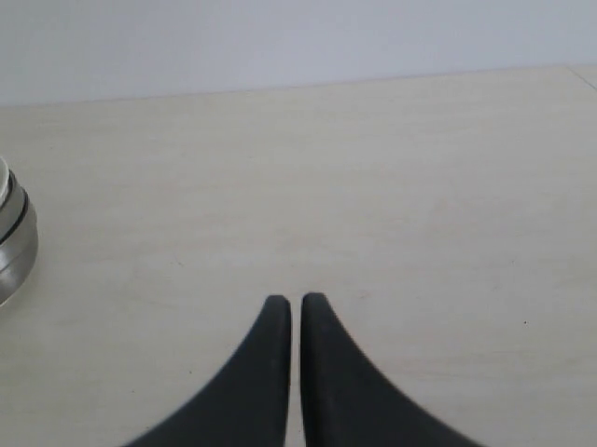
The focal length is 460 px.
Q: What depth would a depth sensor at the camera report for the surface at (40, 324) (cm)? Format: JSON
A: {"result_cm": 34.2}
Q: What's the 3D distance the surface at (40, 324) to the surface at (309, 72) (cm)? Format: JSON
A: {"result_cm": 47.1}
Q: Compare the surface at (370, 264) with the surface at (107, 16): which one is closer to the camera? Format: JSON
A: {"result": "surface at (370, 264)"}
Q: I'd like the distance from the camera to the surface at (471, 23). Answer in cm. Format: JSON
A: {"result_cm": 62.7}
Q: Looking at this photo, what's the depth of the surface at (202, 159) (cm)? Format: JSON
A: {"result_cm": 51.8}
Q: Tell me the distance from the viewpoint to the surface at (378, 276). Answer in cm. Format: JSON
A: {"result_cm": 35.8}
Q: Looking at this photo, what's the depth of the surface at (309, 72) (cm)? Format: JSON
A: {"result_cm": 66.0}
